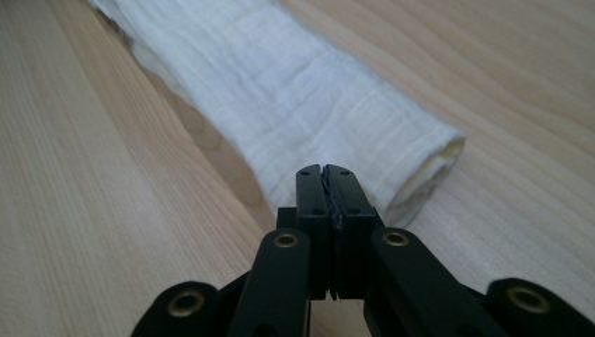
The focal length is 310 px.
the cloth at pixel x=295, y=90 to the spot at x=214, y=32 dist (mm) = 67
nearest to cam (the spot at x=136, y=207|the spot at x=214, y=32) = spot at x=136, y=207
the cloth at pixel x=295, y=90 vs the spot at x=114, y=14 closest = cloth at pixel x=295, y=90
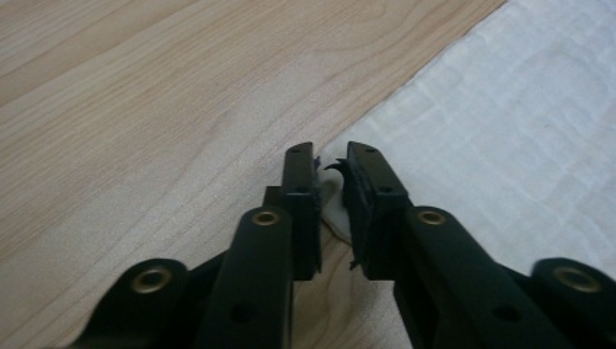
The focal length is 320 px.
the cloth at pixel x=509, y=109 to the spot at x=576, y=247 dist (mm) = 55
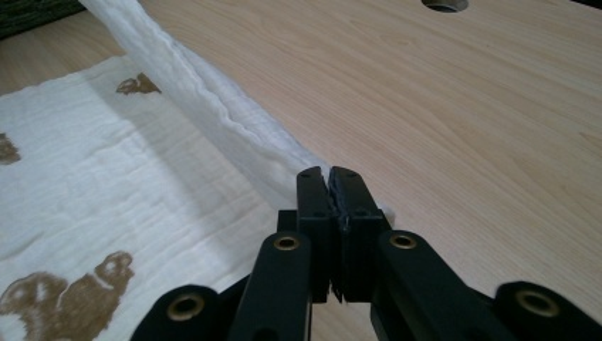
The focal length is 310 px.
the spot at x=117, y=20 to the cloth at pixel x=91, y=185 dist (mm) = 108
